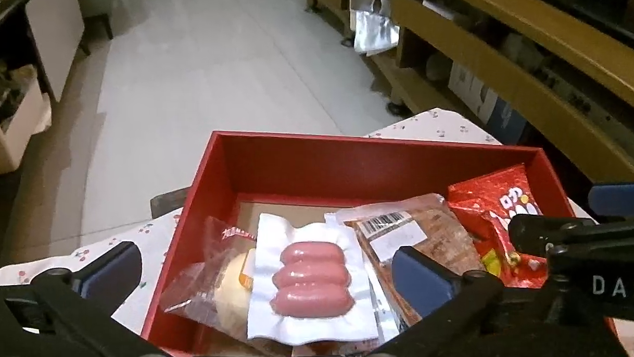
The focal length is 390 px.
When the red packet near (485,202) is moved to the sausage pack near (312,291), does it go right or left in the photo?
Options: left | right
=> left
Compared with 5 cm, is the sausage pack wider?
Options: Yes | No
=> Yes
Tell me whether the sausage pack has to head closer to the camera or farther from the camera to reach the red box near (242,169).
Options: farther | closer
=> farther
